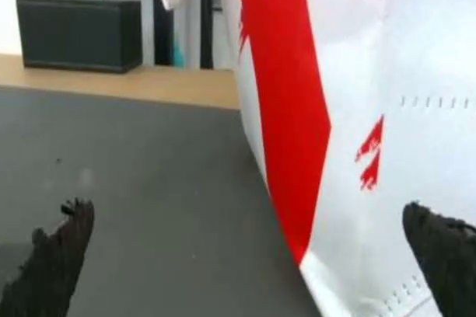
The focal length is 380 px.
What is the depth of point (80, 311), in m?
0.226
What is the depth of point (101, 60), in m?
0.717
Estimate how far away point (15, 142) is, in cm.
42.5
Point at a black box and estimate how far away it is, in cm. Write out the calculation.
Pixel: (69, 33)
Edges: (20, 32), (141, 36)
Size in pixels = sqrt((141 - 20)^2 + (36 - 32)^2) = 121 px
Physical size: about 22.8 cm
Depth = focal length * physical size / size in pixels = 380 * 22.8 / 121 = 71.6 cm
